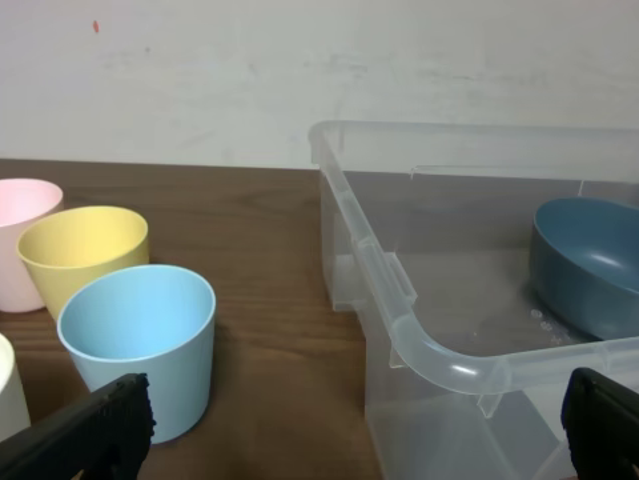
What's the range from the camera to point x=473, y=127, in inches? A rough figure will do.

15 in

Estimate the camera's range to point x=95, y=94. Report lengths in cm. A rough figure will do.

55 cm

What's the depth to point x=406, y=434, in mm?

205 mm

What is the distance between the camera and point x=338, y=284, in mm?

358 mm

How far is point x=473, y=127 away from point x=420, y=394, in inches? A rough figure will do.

11 in

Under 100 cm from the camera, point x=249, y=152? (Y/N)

Y

